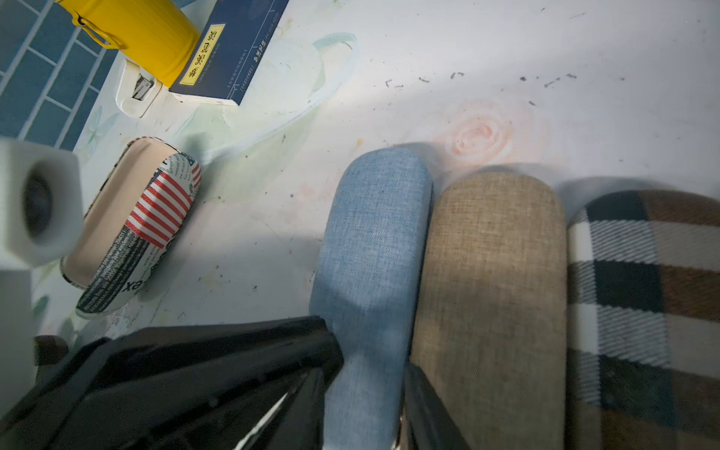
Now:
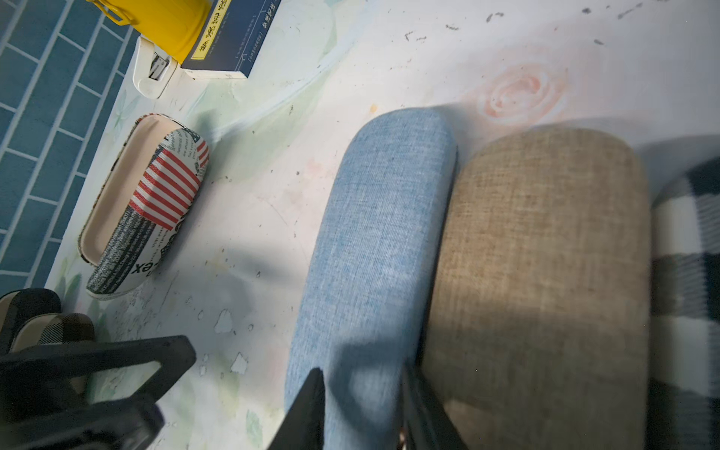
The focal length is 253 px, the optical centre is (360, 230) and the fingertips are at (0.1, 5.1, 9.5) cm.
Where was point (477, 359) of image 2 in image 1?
[455, 344]
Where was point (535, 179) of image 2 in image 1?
[493, 210]
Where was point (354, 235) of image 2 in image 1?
[354, 255]
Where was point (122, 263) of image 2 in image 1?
[114, 281]
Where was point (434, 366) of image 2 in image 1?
[422, 354]
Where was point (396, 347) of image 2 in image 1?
[395, 344]
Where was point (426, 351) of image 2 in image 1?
[415, 342]
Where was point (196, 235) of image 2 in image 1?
[188, 253]
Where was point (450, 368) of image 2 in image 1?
[434, 354]
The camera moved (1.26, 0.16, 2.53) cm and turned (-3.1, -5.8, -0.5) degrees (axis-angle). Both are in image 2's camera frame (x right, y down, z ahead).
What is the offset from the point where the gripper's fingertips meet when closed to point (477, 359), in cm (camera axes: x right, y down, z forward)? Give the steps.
Match in image 1: (455, 344)
Lens distortion: small
Corrected for the turn = (455, 344) rotated by (3.1, 5.8, 0.5) degrees = (482, 333)
Disparity in y = 333 - 359 = -26 px
Pixels from centre = 333 - 230 = 103 px
Depth = (focal length * move down - pixels from centre * move ahead) / disparity = (253 * 0.16 - 103 * 2.53) / (-26) = (40.48 - 260.59) / (-26) = -220.11 / (-26) = 8.5 cm
Right of the camera ~ 3.9 cm
Down from the camera ~ 4.0 cm
From the fingertips = (right, down, depth) - fingertips = (3.9, 4.0, 8.5) - (0.1, 5.1, 9.5) = (3.8, -1.1, -1.0) cm
Is that point where the fingertips would close? maybe
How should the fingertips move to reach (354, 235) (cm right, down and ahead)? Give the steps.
Match in image 1: (354, 255)
Lens distortion: small
Corrected for the turn = (354, 255) rotated by (3.1, 5.8, 0.5) degrees = (379, 241)
Disparity in x = 379 - 354 = 25 px
Pixels from centre = 379 - 360 = 19 px
Depth = (focal length * move right - pixels from centre * move ahead) / disparity = (253 * 1.26 - 19 * 2.53) / 25 = (318.78 - 48.07) / 25 = 270.71 / 25 = 10.8 cm
Right of the camera = (x - centre x) * depth / focal length = (354 - 360) * 10.8 / 253 = -0.3 cm
Down from the camera = (y - centre y) * depth / focal length = (235 - 230) * 10.8 / 253 = 0.2 cm
From the fingertips = (right, down, depth) - fingertips = (-0.3, 0.2, 10.8) - (0.1, 5.1, 9.5) = (-0.4, -4.9, 1.3) cm
Is that point where the fingertips would close? no
